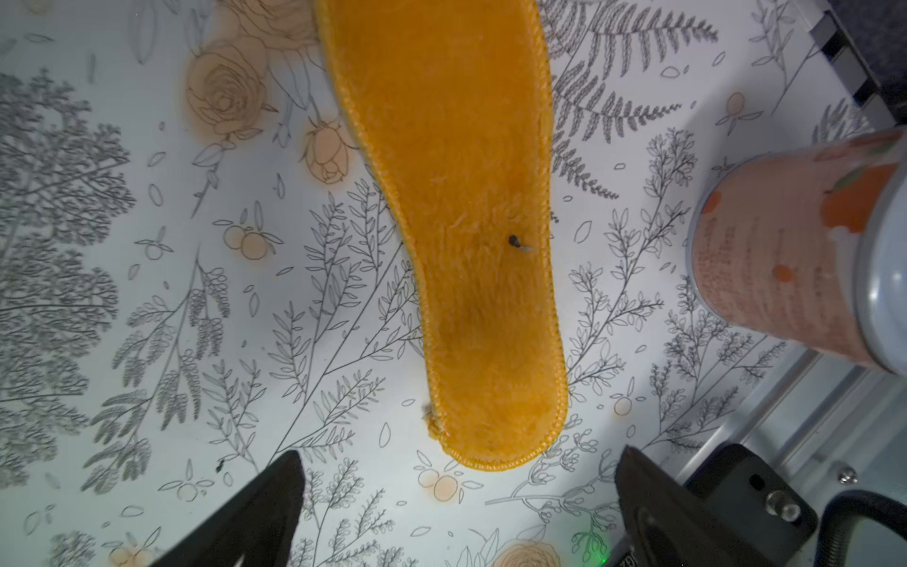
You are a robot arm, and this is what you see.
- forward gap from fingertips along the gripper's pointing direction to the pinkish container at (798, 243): 3.5 centimetres.
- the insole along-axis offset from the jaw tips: 7.2 centimetres.
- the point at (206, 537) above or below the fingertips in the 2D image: Below.
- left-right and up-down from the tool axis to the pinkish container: Right by 10.9 centimetres / up by 5.4 centimetres.
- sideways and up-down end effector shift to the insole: Left by 0.8 centimetres / up by 10.2 centimetres.
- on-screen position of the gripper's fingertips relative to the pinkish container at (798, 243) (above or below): Below.
